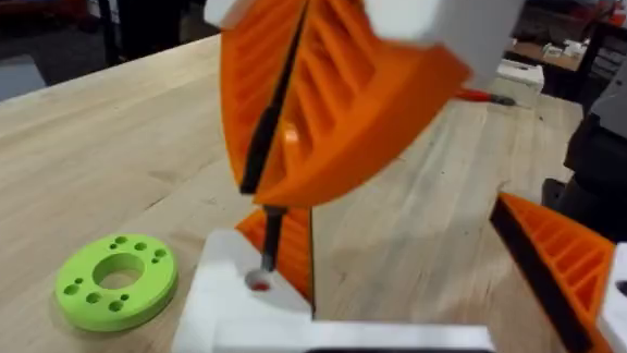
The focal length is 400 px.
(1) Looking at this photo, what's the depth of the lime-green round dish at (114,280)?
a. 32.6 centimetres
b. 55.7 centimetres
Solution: a
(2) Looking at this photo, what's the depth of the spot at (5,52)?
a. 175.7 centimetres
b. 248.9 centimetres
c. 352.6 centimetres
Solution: b
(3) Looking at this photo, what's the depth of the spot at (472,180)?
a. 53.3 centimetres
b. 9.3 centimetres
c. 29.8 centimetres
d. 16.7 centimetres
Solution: a
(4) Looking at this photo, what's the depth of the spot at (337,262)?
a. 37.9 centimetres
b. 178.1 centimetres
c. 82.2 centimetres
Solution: a
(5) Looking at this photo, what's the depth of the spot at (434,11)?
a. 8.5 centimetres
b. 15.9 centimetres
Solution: a
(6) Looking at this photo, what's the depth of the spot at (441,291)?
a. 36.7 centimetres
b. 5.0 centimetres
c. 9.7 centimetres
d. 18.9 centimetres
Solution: a
